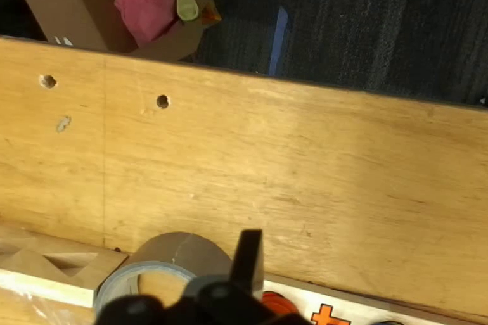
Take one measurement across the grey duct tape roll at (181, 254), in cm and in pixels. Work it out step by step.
True size ≈ 7.8 cm
Opposite edges: (105, 280), (220, 249)
Size in the image = sqrt((220 - 105)^2 + (280 - 249)^2) = 119 px
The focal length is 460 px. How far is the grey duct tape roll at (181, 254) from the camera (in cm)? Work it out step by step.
Depth = focal length * true size / size in the image = 460 * 7.8 / 119 = 30.2 cm
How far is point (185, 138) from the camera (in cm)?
31.9
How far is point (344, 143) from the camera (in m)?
0.31
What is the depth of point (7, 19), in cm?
101.7
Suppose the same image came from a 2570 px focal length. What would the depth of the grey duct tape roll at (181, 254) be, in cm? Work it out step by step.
Depth = focal length * true size / size in the image = 2570 * 7.8 / 119 = 168.5 cm
